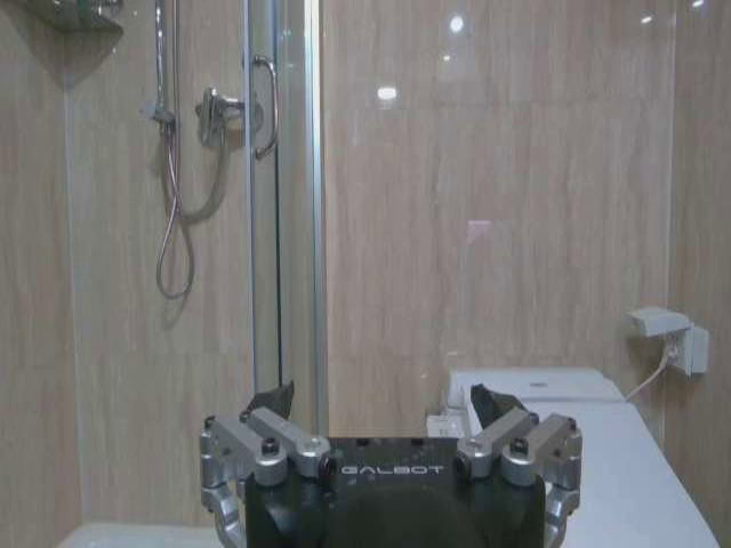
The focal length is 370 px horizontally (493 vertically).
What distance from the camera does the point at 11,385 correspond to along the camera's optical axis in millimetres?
1083

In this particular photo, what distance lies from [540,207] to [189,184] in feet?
3.727

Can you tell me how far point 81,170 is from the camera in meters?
1.256

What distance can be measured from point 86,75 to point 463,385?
1.440 m

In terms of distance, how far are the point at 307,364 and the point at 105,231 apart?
2.561 ft

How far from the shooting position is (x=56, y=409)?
121.6 centimetres

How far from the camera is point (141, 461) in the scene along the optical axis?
49.59 inches

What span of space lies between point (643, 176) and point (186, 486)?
1676 millimetres

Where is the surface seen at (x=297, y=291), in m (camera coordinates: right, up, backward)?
(-0.230, -0.027, -1.171)

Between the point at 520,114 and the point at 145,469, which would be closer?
the point at 520,114

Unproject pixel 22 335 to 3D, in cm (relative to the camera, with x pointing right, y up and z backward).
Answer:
(-105.1, -12.4, -111.0)

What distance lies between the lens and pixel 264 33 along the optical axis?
1055 mm

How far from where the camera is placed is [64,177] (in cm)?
124.9

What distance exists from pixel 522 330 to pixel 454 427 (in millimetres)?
392

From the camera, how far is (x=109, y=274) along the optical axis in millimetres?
1259

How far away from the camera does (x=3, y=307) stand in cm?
106.3

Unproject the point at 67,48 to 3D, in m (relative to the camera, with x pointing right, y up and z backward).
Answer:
(-1.024, 0.590, -1.244)

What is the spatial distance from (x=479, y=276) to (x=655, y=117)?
0.666 m

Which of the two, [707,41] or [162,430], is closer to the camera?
[707,41]

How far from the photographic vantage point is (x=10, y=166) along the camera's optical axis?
1084 millimetres

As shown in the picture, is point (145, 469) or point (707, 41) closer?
point (707, 41)
